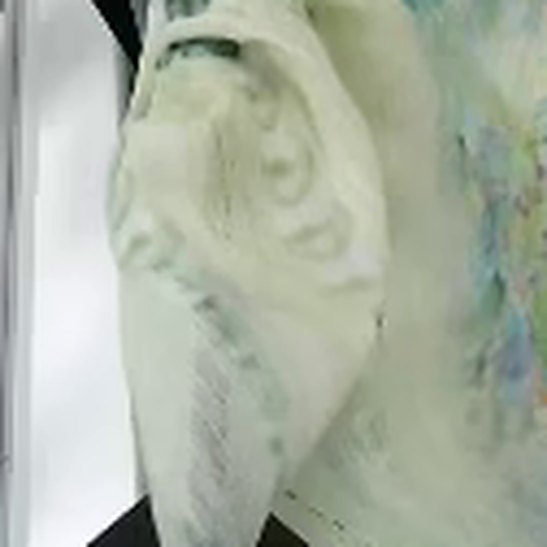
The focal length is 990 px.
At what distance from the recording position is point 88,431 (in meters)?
0.48

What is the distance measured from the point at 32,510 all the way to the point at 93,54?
0.33m

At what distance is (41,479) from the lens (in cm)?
47.5

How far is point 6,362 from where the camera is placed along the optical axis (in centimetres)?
53.5

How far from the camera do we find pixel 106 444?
46.5cm

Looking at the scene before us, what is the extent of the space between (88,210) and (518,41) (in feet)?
0.83

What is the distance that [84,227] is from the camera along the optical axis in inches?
22.36

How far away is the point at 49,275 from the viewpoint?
0.56 meters

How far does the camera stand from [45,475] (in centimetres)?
47.5

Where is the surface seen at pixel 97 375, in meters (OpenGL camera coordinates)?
(-0.088, -0.051, -0.494)

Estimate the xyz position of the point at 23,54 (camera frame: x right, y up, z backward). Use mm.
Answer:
(-178, 156, -721)

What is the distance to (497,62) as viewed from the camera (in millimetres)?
448

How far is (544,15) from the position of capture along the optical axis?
44.5 cm

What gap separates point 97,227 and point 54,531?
0.602 feet

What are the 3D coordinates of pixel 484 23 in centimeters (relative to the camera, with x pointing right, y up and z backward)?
(9.2, 10.9, -46.5)

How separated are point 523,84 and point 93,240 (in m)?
0.24
